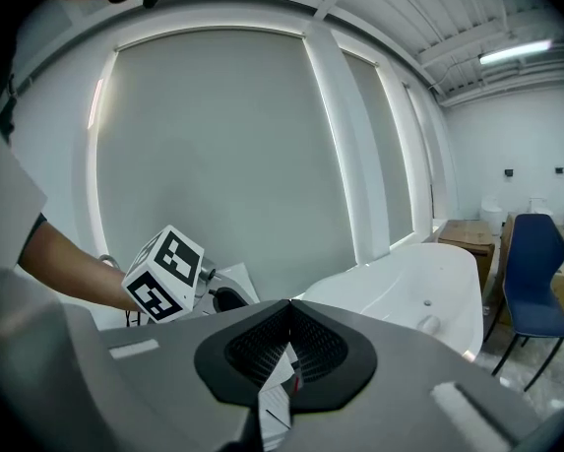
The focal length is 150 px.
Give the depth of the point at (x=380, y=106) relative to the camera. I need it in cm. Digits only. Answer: 110.8
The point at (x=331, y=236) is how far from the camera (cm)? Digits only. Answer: 98.4
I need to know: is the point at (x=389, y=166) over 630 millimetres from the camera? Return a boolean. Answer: true
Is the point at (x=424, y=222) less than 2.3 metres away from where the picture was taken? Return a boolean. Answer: true
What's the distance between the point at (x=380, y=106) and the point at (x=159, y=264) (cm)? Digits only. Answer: 196.8
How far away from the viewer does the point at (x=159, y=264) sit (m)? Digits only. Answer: 0.114
